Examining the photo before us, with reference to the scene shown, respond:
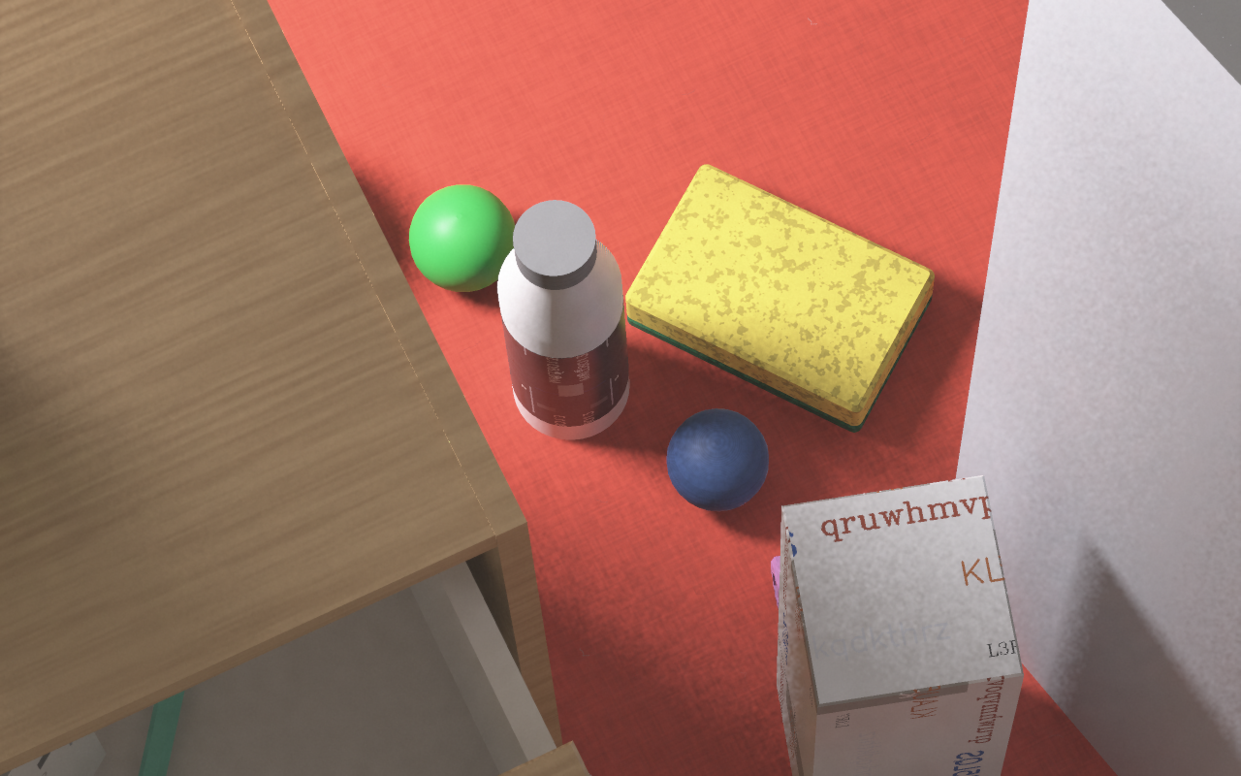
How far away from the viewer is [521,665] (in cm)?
102.8

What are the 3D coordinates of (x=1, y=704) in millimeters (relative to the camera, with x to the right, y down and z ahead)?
(-151, 77, 915)

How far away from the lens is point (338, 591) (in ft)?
3.029

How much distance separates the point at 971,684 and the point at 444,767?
0.225 meters

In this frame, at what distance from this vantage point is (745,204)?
4.884ft

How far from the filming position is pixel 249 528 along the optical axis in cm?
93.0

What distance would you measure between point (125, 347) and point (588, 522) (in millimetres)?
535

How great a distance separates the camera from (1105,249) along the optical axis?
1.081 m

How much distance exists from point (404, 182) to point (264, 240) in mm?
567

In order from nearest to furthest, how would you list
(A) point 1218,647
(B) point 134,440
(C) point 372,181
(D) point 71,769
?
(B) point 134,440, (D) point 71,769, (A) point 1218,647, (C) point 372,181

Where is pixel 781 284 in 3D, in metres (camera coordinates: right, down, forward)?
(0.064, -0.041, 1.475)

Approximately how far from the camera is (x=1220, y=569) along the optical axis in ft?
3.843

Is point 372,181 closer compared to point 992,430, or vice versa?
point 992,430

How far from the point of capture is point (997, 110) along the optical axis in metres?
1.528

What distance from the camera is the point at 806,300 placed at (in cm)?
147.3

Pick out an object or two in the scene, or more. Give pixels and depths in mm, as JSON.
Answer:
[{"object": "box", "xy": [896, 634], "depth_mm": 1233}, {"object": "ball", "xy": [717, 460], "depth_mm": 1435}]

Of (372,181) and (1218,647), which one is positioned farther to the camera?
(372,181)

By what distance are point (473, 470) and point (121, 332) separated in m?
0.098
